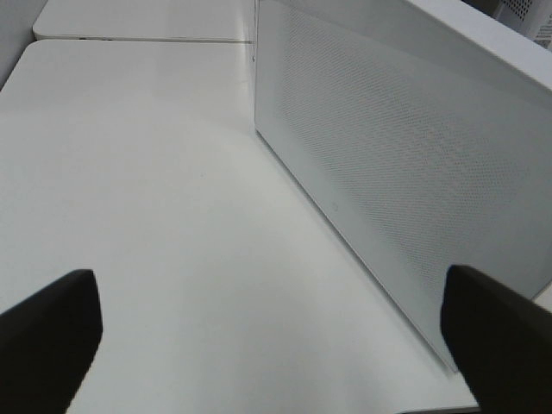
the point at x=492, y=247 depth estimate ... 27 centimetres
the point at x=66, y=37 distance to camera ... 69 centimetres
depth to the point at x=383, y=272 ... 40 centimetres
